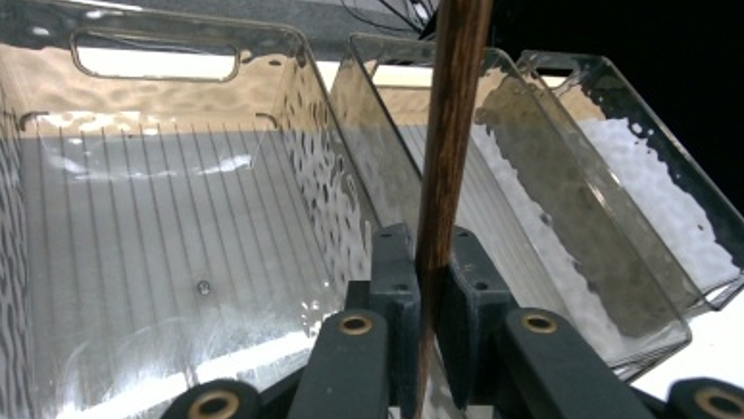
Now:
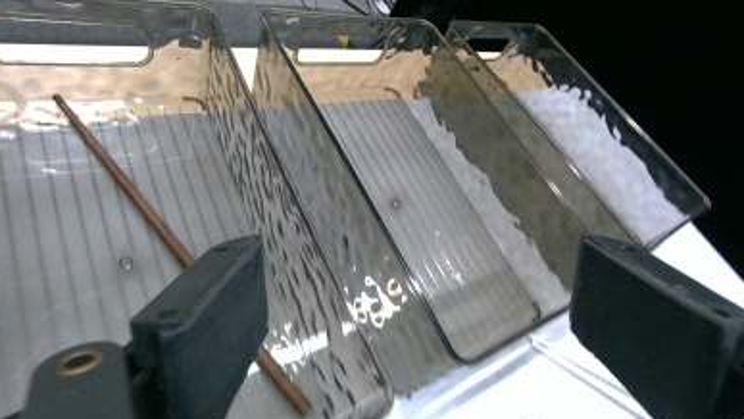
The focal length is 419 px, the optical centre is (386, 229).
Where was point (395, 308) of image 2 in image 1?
hidden
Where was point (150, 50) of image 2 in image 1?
[236, 68]
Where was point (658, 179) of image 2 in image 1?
[718, 227]
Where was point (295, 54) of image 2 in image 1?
[373, 77]
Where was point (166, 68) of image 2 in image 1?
[246, 84]
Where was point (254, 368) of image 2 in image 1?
hidden
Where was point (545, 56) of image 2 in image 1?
[603, 86]
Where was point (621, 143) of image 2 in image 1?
[681, 185]
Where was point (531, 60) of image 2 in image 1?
[591, 91]
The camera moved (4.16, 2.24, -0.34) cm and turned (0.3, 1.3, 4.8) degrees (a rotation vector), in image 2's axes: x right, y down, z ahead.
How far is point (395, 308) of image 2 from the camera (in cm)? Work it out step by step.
In image 1: hidden, so can't triangulate
Depth ≈ 22.3 cm
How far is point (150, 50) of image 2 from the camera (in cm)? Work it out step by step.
In image 1: (236, 68)
Lens distortion: small
Corrected for the turn = (236, 68) rotated by (-0.3, -1.3, -4.8) degrees = (212, 83)
Disparity in x = 212 - 150 = 62 px
Pixels from centre = 212 - 386 = -174 px
Depth = (focal length * move right - pixels from centre * move ahead) / disparity = (419 * 4.16 - (-174) * (-0.34)) / 62 = (1743.04 - 59.16) / 62 = 1683.88 / 62 = 27.2 cm
